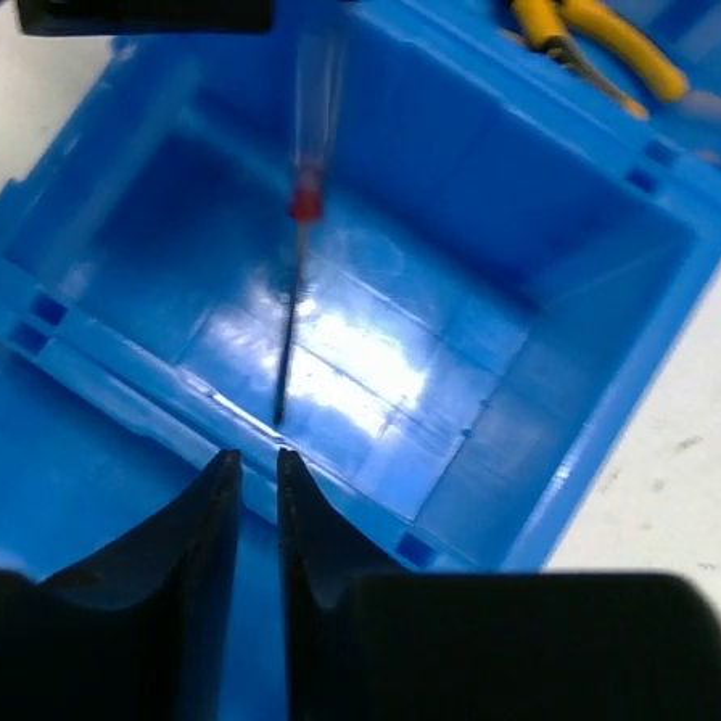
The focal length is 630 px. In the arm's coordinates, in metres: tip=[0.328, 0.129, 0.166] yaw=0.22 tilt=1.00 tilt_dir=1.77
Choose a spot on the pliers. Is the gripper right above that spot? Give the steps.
Pliers: at (554, 39)
Spot straight below the gripper: (260, 465)
Offset right in the picture ≈ 0.134 m
Offset up in the picture ≈ 0.201 m
Picture right, in the arm's axes = (cos(yaw), sin(yaw)) = (cos(0.22), sin(0.22)) = (0.976, 0.218)
Picture up, in the arm's axes = (-sin(yaw), cos(yaw)) = (-0.218, 0.976)
Move = offset right · picture right + offset up · picture up = 0.134 · (0.976, 0.218) + 0.201 · (-0.218, 0.976) = (0.087, 0.225) m
Target = tip + move = (0.328, 0.129) + (0.087, 0.225) = (0.415, 0.354) m
Length of the move = √(0.087² + 0.225²) = 0.241 m
Lined up (within 0.02 m)? 0.241 ≥ 0.02, so no
